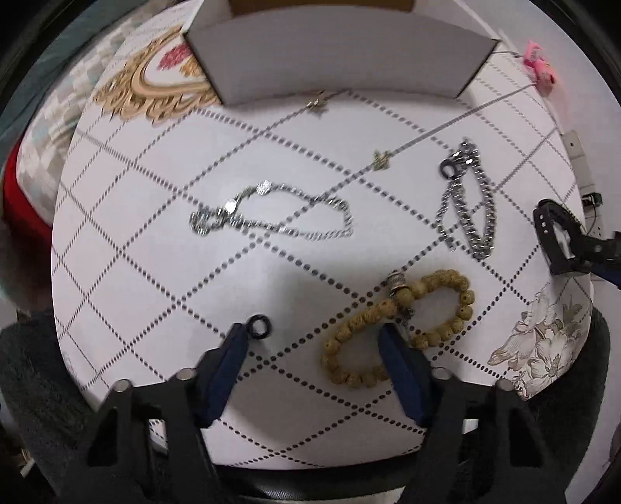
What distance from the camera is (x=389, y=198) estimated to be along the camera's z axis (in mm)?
125

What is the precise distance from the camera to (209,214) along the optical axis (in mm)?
127

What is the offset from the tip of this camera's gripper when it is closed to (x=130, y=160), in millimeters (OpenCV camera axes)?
(-141, -115, 0)

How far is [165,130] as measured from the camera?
131 mm

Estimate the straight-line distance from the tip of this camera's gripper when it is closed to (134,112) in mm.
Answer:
231

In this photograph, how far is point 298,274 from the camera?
0.124 meters

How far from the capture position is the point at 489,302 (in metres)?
0.121

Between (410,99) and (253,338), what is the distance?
18.7 centimetres

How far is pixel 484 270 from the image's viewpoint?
4.79 inches

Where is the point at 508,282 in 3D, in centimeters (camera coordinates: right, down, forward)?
(13.3, 1.3, 12.1)

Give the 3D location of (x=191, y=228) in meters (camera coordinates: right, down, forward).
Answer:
(-0.071, -0.021, 0.127)

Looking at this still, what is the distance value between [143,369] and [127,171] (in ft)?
0.477

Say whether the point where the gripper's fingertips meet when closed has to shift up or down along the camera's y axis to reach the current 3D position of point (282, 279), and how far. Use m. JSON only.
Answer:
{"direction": "up", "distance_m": 0.027}

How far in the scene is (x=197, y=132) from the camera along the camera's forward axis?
0.130 metres

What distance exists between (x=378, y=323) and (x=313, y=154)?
0.334 feet

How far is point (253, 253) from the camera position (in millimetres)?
125

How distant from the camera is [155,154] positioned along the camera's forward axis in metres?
0.130

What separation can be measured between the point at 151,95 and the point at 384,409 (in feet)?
0.994

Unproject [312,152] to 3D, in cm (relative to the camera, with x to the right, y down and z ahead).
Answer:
(0.0, -6.4, 12.7)

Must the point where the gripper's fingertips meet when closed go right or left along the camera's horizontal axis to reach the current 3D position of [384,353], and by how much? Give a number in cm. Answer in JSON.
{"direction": "right", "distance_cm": 3.4}

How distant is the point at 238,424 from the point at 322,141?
0.182 metres

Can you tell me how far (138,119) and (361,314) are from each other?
0.228m
